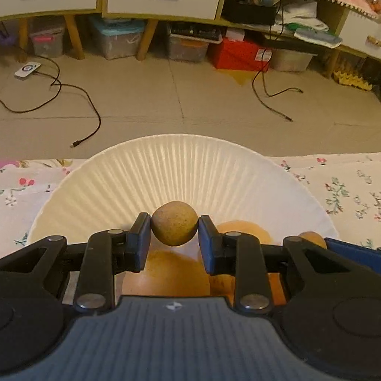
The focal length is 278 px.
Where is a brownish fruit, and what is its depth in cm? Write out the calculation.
Position in the image: (174, 225)
Edges: (165, 203), (184, 243)
Span in pixels = √((184 - 165)² + (243 - 203)²) = 44 px
Physical span ≈ 2.4 cm
Depth = focal length · physical span / span in pixels = 278 · 2.4 / 44 = 15.2 cm
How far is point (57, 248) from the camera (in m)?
0.09
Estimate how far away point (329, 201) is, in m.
0.24
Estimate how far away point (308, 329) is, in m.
0.05
